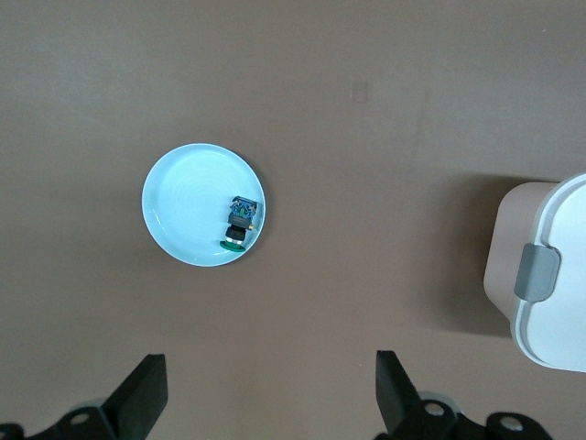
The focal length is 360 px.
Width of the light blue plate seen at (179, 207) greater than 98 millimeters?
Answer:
Yes.
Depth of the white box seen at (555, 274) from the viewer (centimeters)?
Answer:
38.8 centimeters.
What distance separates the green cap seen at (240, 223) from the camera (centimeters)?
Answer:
51.1 centimeters.
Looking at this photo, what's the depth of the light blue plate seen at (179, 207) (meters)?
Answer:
0.537 meters.
